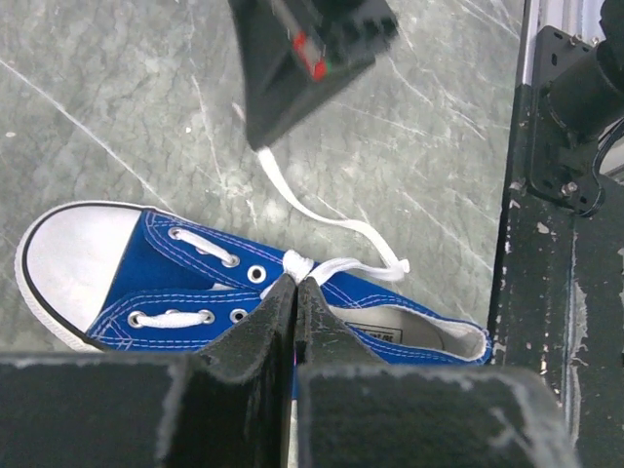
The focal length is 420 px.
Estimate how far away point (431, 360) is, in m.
0.228
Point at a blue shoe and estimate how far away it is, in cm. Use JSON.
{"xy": [140, 282], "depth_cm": 21.6}
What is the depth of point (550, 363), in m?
0.312
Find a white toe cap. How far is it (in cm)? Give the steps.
Position in the image: (75, 241)
Edge pixels: (46, 310), (91, 203)
Size in the image = sqrt((91 - 46)^2 + (310 - 203)^2) = 116 px
Real size ≈ 5.9 cm
Distance = focal length * real size / size in the image = 420 * 5.9 / 116 = 21.4 cm
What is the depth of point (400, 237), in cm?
31.3
